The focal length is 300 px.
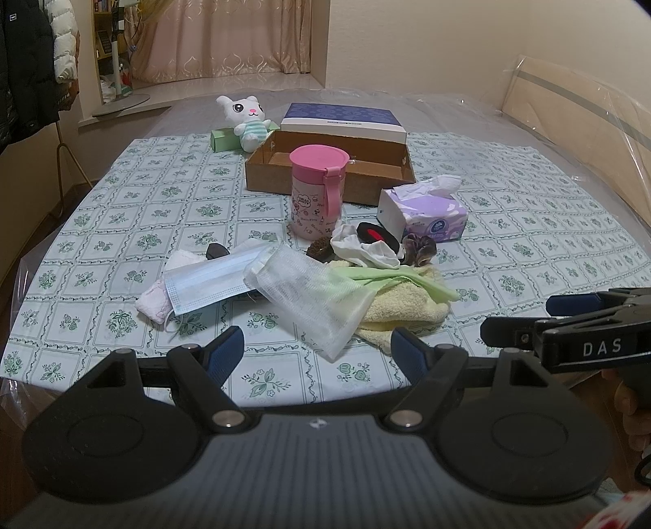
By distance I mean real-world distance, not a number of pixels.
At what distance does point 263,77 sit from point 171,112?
97.0 cm

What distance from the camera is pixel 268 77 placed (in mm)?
1819

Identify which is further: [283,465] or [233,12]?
[233,12]

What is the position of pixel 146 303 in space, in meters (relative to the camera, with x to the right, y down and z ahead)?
(-0.221, 0.059, 0.347)

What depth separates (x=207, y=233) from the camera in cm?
50.3

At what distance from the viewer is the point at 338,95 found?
129.9 centimetres

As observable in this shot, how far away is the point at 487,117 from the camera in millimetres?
1331

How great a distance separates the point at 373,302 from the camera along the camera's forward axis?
1.198ft

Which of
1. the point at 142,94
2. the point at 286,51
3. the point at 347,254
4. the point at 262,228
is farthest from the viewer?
the point at 286,51

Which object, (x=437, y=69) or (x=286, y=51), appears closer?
(x=437, y=69)

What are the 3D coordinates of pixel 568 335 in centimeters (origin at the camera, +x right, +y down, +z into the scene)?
(11.4, 3.5, 9.8)

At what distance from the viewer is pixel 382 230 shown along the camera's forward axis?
1.599ft

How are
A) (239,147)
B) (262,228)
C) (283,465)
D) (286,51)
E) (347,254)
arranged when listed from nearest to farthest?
1. (283,465)
2. (347,254)
3. (262,228)
4. (239,147)
5. (286,51)

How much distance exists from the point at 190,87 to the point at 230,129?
1.25 m

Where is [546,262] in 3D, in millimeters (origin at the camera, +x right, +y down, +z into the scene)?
(464, 10, 486)

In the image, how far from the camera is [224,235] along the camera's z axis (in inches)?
19.70

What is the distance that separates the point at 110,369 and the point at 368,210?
55.0 cm

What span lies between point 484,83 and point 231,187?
71.16 inches

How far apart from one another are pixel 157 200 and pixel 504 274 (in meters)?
0.69

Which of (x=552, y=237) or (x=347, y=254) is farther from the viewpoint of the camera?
(x=552, y=237)

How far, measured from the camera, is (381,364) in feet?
1.12

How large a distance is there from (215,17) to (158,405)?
2456mm

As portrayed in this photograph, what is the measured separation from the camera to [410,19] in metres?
1.22
